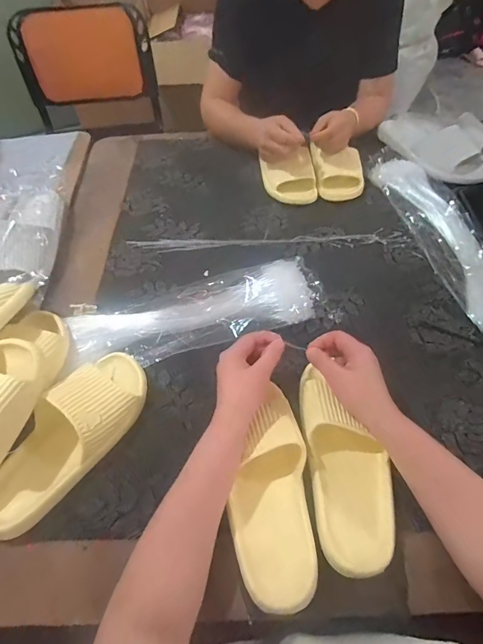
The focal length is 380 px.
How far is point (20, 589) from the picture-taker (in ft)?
1.330

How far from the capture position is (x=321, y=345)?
0.493m

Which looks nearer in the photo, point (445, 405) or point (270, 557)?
point (270, 557)

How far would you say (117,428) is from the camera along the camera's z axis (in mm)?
481

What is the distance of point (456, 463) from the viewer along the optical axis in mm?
404

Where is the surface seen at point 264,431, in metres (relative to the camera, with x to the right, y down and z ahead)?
(0.026, 0.128, 0.447)

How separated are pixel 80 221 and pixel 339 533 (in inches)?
27.39

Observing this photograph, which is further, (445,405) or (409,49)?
(409,49)

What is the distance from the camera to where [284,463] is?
45.5 cm

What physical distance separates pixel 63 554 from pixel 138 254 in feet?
1.571

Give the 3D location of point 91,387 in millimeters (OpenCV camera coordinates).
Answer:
(-195, 85, 495)

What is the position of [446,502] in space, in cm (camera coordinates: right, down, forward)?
(21.3, 18.7, 39.6)

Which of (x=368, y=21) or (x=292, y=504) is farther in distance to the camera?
(x=368, y=21)

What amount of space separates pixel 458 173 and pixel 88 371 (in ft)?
2.596

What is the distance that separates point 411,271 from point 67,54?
144.9 cm

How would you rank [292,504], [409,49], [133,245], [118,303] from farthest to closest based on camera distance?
[409,49] → [133,245] → [118,303] → [292,504]

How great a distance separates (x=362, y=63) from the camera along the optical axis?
905mm

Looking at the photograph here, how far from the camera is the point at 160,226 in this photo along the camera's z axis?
75.9 cm

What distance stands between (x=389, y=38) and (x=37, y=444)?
3.564 ft

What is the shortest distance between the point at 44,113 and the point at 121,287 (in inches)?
45.71

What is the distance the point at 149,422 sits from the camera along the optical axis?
20.40 inches

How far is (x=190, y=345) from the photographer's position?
0.574m

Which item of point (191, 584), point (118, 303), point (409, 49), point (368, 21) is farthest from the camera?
point (409, 49)
